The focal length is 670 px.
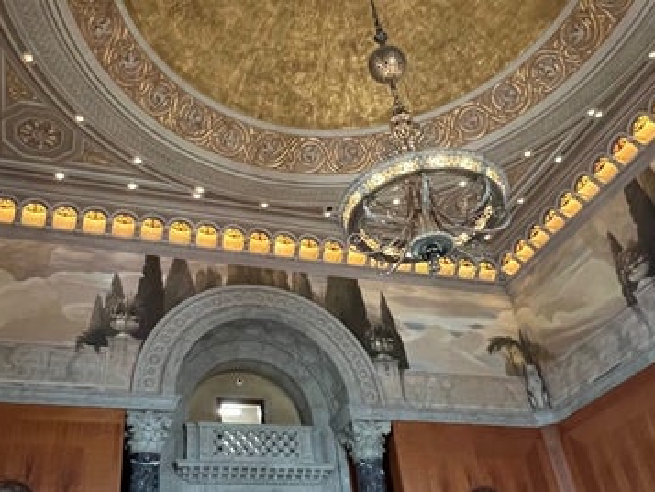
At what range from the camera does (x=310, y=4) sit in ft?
30.9

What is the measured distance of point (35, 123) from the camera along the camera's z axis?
8.49 metres

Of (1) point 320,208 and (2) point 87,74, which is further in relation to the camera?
(1) point 320,208

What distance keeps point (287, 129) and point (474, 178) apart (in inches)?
191

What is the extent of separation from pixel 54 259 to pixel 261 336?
3.10 metres

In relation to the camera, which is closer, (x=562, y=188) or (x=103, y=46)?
(x=103, y=46)

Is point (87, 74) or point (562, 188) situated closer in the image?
point (87, 74)

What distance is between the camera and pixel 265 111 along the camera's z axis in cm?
999

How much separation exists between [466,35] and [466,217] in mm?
4682

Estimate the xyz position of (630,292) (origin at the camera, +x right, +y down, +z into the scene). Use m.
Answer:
(3.90, 0.61, 8.81)

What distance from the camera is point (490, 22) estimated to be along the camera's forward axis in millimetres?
9630

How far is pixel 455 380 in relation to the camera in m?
9.71

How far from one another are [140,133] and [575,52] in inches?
237

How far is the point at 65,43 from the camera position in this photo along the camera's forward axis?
7.78 meters

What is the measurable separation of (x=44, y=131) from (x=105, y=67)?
47.1 inches

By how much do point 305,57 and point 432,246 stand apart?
519 centimetres

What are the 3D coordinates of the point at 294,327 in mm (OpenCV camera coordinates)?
(-483, 1164, 9488)

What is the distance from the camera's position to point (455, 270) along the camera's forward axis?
10980mm

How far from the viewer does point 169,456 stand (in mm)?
8536

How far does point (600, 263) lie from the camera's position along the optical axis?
9.39 m

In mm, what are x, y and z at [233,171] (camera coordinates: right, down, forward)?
(-1397, -1101, 9811)
